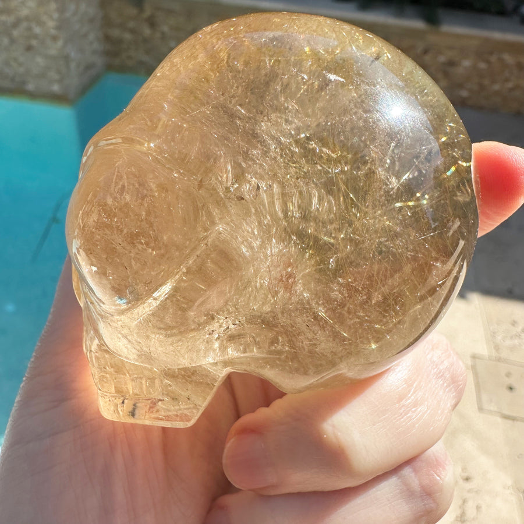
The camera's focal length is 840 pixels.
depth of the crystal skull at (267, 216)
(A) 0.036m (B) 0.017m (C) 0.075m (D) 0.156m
D
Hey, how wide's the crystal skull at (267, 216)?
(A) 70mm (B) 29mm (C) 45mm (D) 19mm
A
